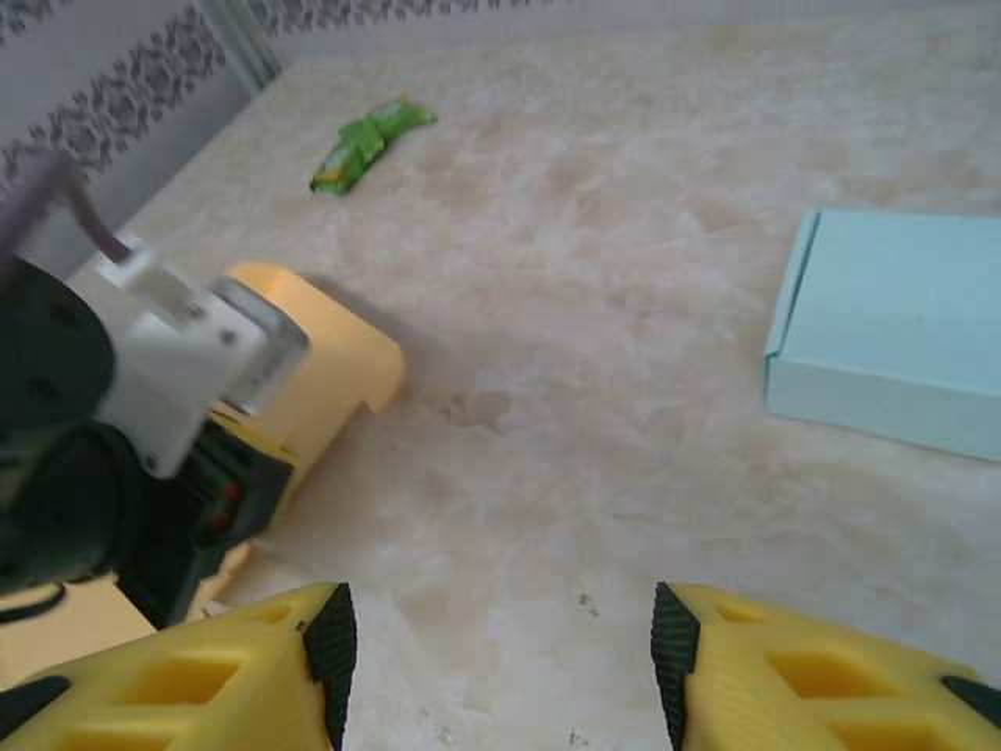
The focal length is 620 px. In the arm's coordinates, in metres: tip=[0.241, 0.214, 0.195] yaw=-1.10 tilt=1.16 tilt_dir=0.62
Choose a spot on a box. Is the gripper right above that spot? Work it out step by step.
Box: pixel (884, 337)
Going straight down, the gripper lands: below the picture
Offset right in the picture ≈ 0.127 m
Offset up in the picture ≈ 0.150 m
Picture right, in the arm's axes = (cos(yaw), sin(yaw)) = (cos(-1.10), sin(-1.10)) = (0.454, -0.891)
Picture up, in the arm's axes = (-sin(yaw), cos(yaw)) = (0.891, 0.454)
Move = offset right × picture right + offset up × picture up = 0.127 × (0.454, -0.891) + 0.150 × (0.891, 0.454) = (0.191, -0.045) m
Target = tip + move = (0.241, 0.214) + (0.191, -0.045) = (0.432, 0.169) m
Length of the move = √(0.191² + (-0.045)²) = 0.196 m
Lined up (within 0.02 m)? 0.196 ≥ 0.02, so no
